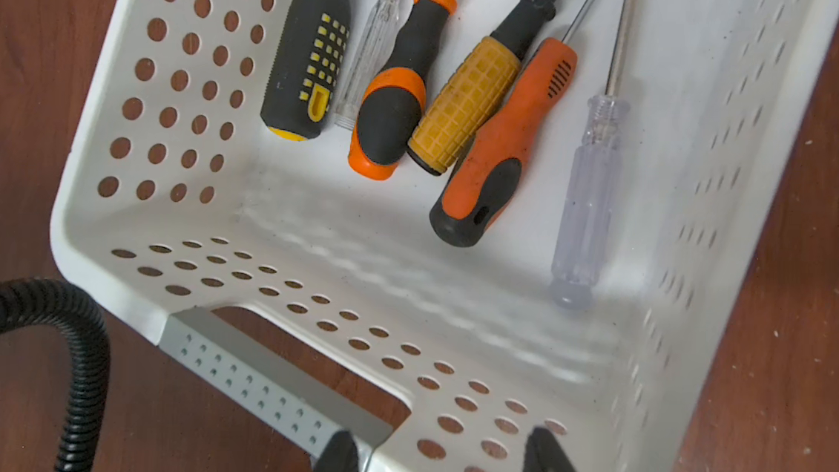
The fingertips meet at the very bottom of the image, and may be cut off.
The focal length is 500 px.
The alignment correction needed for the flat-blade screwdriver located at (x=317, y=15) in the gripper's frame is 5.2 centimeters to the left and 4.7 centimeters up.
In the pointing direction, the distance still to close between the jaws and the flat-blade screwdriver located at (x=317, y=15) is 16.3 centimeters.
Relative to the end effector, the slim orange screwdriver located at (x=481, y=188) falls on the right.
